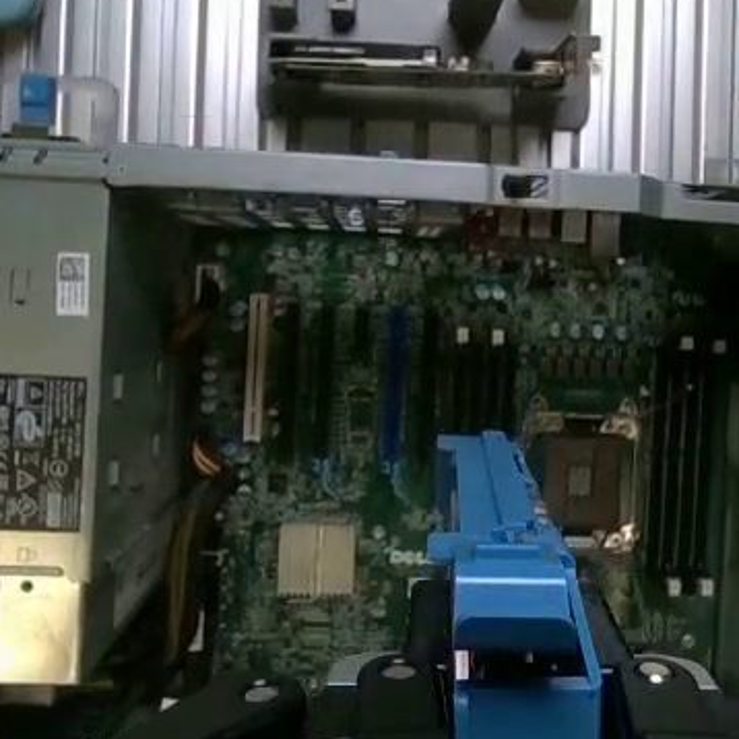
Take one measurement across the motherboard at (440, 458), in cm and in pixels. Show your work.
Real size ~ 31.6 cm
Edges: (195, 458), (721, 458)
Apparent size = 721 - 195 = 526 px
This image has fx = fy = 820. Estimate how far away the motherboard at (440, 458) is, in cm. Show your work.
Depth = focal length * real size / apparent size = 820 * 31.6 / 526 = 49.3 cm
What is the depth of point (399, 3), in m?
0.50
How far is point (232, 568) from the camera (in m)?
0.48
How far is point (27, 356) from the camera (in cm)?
33.3
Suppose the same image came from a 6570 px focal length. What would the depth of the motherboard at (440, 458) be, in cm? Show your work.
Depth = focal length * real size / apparent size = 6570 * 31.6 / 526 = 394.7 cm
